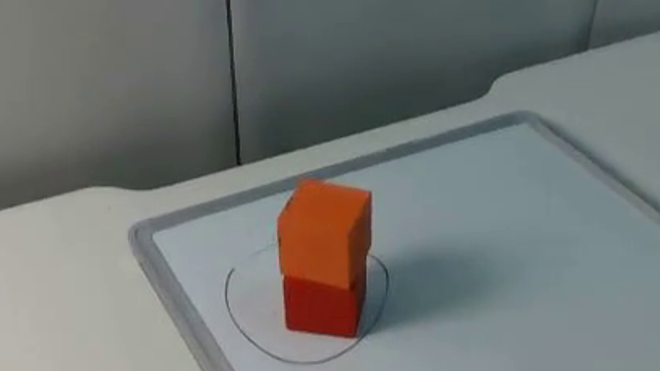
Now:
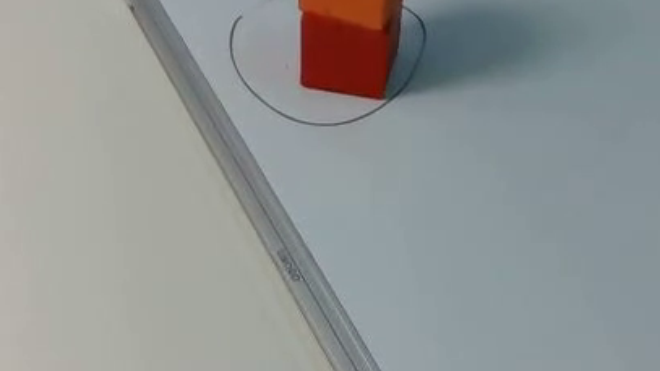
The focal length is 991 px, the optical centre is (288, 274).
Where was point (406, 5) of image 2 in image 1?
[370, 259]
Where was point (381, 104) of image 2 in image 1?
[354, 342]
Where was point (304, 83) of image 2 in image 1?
[289, 327]
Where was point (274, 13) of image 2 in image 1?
[262, 265]
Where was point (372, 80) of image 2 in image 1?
[344, 325]
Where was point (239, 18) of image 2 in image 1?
[232, 271]
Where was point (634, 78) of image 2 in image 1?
[565, 310]
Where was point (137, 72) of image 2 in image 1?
[148, 322]
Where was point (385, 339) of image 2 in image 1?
out of view
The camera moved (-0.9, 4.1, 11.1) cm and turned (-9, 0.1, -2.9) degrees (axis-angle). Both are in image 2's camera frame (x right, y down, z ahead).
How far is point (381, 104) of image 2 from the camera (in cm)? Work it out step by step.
In image 1: (354, 342)
Lens distortion: small
Without the rotation = (354, 342) rotated by (9, -0.1, 2.9) degrees = (353, 189)
Shift in y = 189 - 104 = 85 px
Pixels from centre = 189 - 274 = -85 px
Depth = (focal length × move down - pixels from centre × move ahead) / shift = (991 × 4.1 - (-85) × 11.1) / 85 = (4063.1 - (-943.5)) / 85 = 5006.6 / 85 = 58.9 cm
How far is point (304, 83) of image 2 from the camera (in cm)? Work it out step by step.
In image 1: (289, 327)
Lens distortion: small
Without the rotation = (289, 327) rotated by (9, -0.1, 2.9) degrees = (289, 171)
Shift in y = 171 - 83 = 88 px
Pixels from centre = 171 - 274 = -103 px
Depth = (focal length × move down - pixels from centre × move ahead) / shift = (991 × 4.1 - (-103) × 11.1) / 88 = (4063.1 - (-1143.3)) / 88 = 5206.4 / 88 = 59.2 cm
